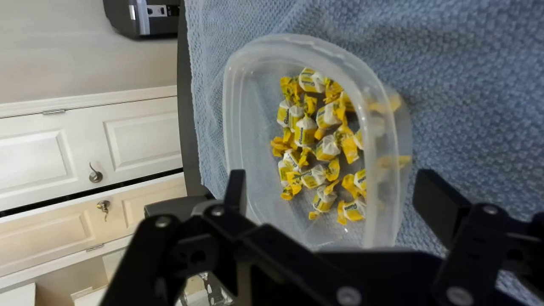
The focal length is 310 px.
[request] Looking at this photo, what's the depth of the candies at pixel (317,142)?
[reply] 10.0 in
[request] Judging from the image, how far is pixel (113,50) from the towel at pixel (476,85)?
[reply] 78.8 in
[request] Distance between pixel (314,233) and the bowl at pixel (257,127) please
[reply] 4.9 in
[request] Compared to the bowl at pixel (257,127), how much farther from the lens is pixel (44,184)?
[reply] 51.6 in
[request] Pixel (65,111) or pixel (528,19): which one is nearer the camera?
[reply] pixel (528,19)
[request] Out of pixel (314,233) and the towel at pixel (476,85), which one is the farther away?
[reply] pixel (314,233)
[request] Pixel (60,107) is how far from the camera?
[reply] 62.0 in
